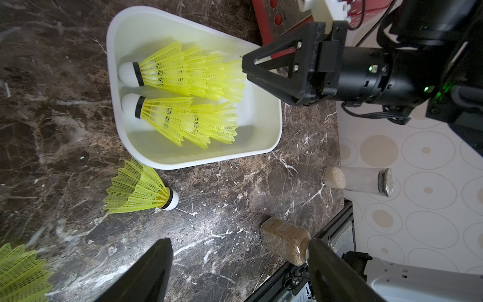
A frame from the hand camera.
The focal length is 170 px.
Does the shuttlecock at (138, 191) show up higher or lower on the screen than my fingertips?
higher

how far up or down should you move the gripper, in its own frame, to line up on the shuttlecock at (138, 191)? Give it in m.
0.026 m down

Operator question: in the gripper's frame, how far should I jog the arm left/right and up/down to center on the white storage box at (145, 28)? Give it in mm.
107 mm to the left / 117 mm up

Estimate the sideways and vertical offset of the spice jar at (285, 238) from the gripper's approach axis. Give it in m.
0.085 m to the right / 0.183 m down

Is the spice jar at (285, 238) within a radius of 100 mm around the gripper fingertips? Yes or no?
no

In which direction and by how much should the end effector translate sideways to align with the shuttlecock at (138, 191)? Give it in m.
0.104 m to the left

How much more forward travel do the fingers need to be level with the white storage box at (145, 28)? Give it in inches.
6.6 in

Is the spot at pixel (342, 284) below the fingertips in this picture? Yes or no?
yes

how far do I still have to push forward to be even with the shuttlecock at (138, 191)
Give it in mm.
76 mm

